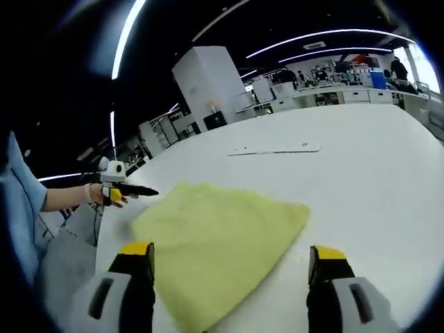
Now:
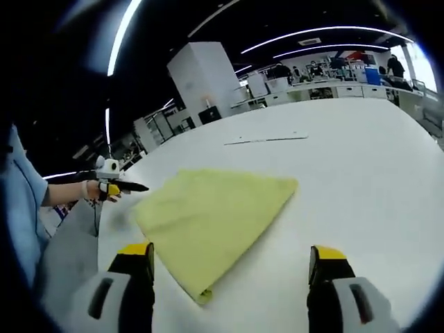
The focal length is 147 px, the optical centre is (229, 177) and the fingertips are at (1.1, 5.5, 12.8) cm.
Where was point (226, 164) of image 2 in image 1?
[229, 179]
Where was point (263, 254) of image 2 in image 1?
[271, 290]
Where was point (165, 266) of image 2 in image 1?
[162, 298]
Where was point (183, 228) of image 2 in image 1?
[182, 254]
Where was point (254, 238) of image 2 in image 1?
[261, 278]
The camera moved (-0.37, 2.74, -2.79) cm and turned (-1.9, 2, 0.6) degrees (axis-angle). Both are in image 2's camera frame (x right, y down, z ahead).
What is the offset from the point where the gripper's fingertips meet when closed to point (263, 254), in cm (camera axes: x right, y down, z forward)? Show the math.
Same point in image 1: (271, 290)
Lens distortion: too large to triangulate
Depth by eye ≈ 13.7 cm
Right of the camera ≈ 3.6 cm
Down from the camera ≈ 8.2 cm
Offset = (right, down, depth) − fingertips = (3.6, 8.2, 13.7) − (1.1, 5.5, 12.8) = (2.5, 2.7, 0.9) cm
Between the fingers? no
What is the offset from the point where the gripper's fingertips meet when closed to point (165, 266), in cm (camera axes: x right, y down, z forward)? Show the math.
Same point in image 1: (162, 298)
Lens distortion: too large to triangulate
Depth by eye ≈ 16.2 cm
Right of the camera ≈ -8.9 cm
Down from the camera ≈ 12.2 cm
Offset = (right, down, depth) − fingertips = (-8.9, 12.2, 16.2) − (1.1, 5.5, 12.8) = (-10.0, 6.7, 3.4) cm
Between the fingers? no
